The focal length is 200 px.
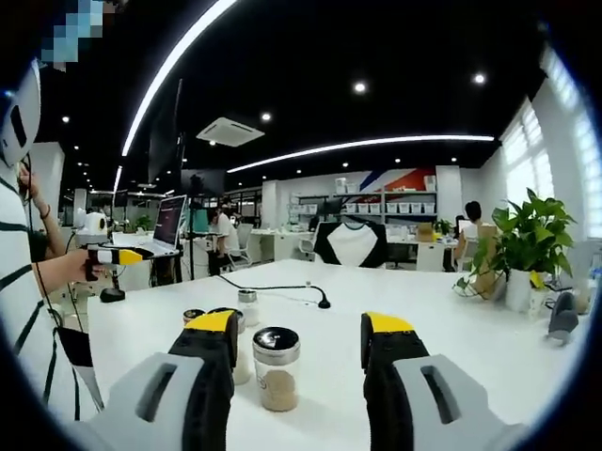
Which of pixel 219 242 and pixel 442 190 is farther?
pixel 442 190

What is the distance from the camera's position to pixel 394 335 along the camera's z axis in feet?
0.24

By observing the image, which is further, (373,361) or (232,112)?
(232,112)

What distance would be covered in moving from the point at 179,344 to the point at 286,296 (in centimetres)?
60.3

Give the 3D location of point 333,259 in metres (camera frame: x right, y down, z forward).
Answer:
(0.213, 0.214, 1.214)

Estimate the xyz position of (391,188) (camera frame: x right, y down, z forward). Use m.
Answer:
(2.421, -0.970, 4.748)

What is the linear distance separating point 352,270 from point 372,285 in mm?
267

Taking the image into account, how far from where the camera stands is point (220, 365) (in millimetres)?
63

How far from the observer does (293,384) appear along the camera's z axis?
0.18m

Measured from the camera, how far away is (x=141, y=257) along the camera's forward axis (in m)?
0.27

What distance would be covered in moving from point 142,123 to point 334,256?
3617mm

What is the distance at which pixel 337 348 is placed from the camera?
1.116ft

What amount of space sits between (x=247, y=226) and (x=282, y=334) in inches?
102.26

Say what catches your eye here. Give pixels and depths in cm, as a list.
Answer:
- seasoning bottle [276, 368]: 17.3 cm

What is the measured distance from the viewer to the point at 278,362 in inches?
6.83

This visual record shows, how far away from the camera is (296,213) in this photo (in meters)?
5.71

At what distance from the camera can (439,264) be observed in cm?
213.1

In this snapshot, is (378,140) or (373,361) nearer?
(373,361)
